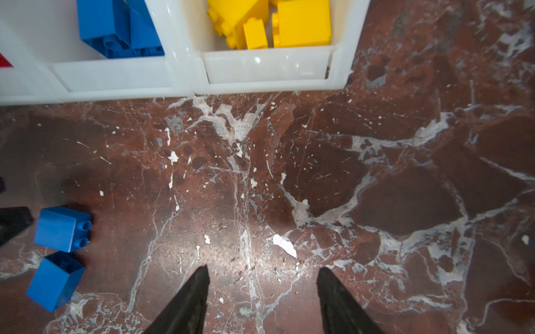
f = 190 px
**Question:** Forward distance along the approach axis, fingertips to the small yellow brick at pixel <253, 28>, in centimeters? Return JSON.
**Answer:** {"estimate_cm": 11.4}

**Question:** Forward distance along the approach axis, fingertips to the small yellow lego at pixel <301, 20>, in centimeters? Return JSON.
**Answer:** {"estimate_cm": 11.2}

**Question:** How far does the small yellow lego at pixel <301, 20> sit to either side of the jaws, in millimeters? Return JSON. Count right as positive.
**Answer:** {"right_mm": 33}

